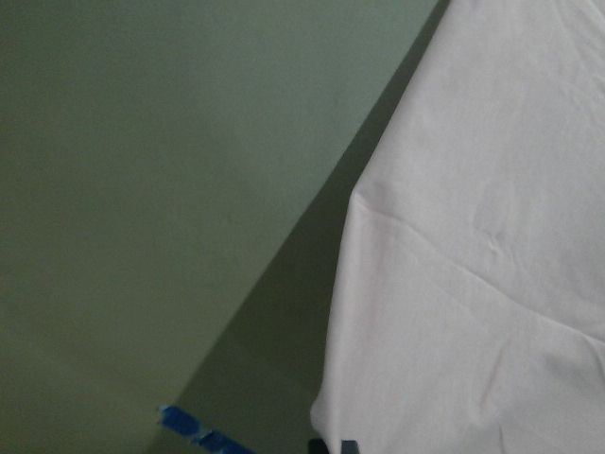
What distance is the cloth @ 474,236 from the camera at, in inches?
roughly 8.8 inches
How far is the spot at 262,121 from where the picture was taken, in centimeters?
roughly 21.1 centimeters
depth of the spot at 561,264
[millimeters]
roughly 231 millimeters
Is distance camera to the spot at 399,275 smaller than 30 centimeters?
yes
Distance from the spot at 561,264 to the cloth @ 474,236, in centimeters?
roughly 5.2 centimeters
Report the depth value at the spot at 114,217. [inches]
roughly 7.9 inches
